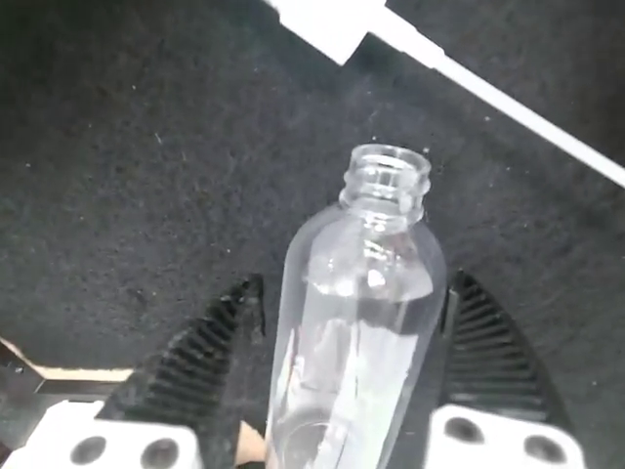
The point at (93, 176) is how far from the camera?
125 mm

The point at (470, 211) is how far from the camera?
125 mm

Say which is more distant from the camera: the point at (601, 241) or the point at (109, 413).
The point at (601, 241)

